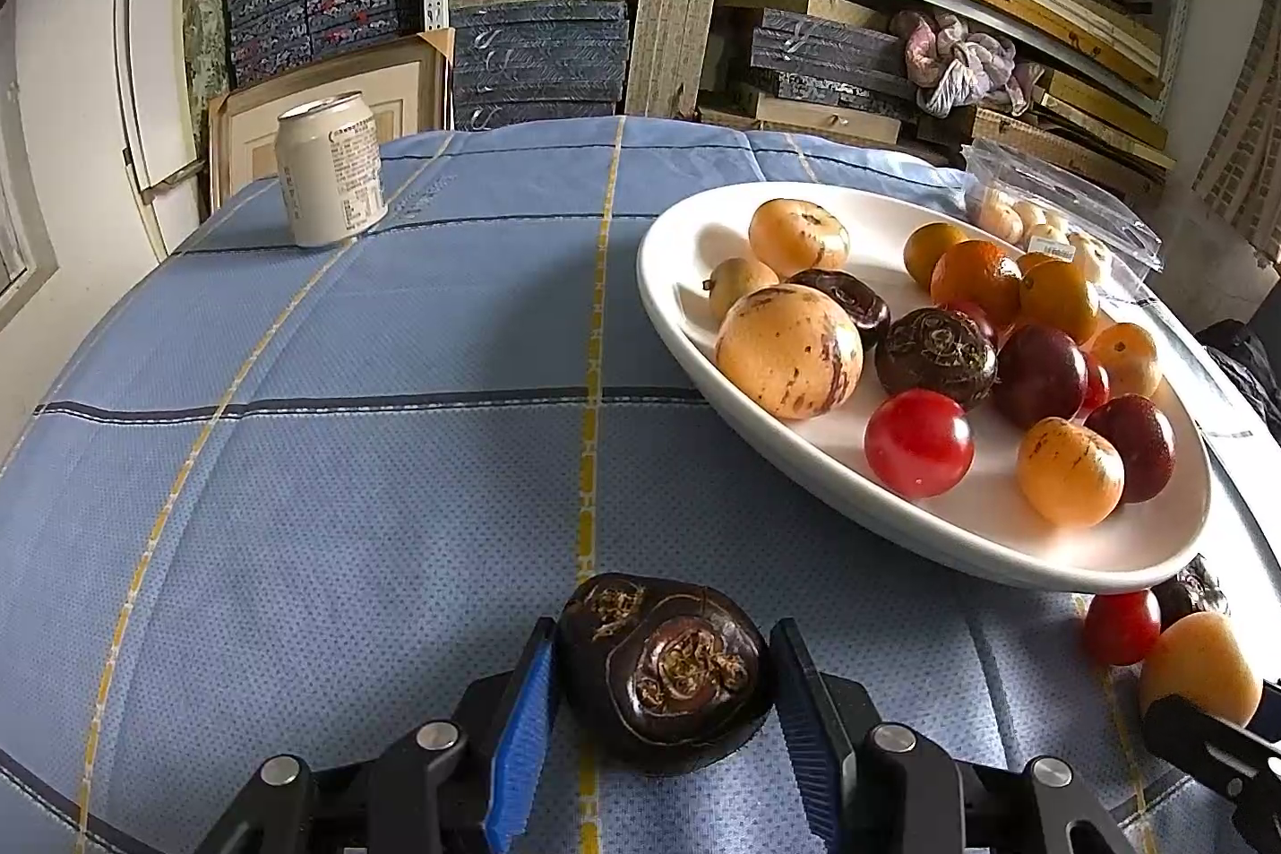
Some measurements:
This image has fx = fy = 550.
The real width of the dark brown fruit at (667, 673) is roughly 0.045 m.
From the camera's viewpoint, the closer of the orange fruit at (976, 272) and the white plate is the white plate.
